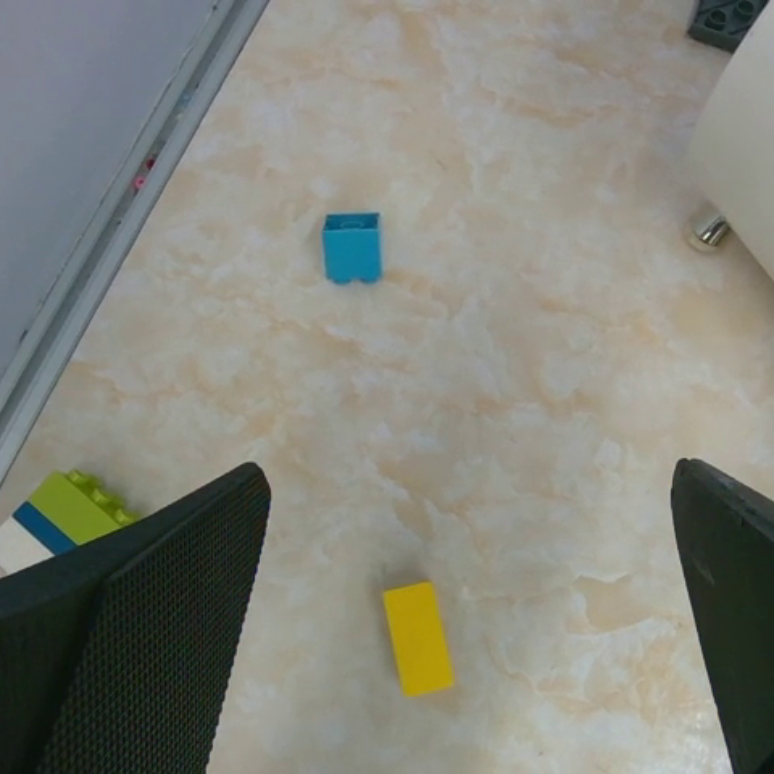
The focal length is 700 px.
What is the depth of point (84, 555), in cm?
9.4
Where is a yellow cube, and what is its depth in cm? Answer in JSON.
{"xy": [413, 603], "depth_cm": 33.9}
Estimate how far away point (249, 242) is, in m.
0.411
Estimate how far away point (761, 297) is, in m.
0.421
